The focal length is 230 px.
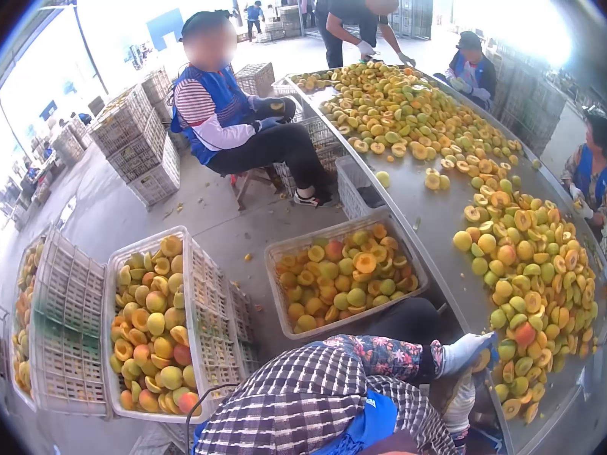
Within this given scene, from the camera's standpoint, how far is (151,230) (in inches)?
60.92

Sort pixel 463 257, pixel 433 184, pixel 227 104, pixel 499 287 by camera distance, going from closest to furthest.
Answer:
pixel 499 287 → pixel 463 257 → pixel 433 184 → pixel 227 104

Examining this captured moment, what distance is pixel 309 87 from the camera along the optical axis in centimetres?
129.2

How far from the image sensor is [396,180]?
0.813m

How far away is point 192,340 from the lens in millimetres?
429

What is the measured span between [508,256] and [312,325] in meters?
0.716

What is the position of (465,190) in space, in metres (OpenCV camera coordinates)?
(0.647, -0.155, 0.762)

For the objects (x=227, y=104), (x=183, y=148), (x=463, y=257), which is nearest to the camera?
(x=463, y=257)

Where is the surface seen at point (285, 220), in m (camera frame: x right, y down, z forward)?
(-0.102, -0.041, 1.296)

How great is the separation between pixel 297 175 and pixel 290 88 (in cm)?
112.0

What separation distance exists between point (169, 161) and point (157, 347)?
1469 millimetres

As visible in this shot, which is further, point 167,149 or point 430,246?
point 167,149

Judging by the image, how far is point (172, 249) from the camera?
23.36 inches

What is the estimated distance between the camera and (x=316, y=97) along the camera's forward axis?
124.1cm

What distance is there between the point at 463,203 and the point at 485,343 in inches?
23.40

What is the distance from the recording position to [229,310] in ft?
2.402

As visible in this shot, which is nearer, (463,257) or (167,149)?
(463,257)

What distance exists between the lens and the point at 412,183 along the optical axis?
0.785 metres

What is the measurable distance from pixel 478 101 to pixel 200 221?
2.176m

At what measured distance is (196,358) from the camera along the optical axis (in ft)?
1.333

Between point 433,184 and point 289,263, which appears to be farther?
point 289,263

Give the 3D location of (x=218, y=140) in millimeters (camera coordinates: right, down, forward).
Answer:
(-335, -345, 830)

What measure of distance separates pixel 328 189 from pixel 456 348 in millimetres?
1003
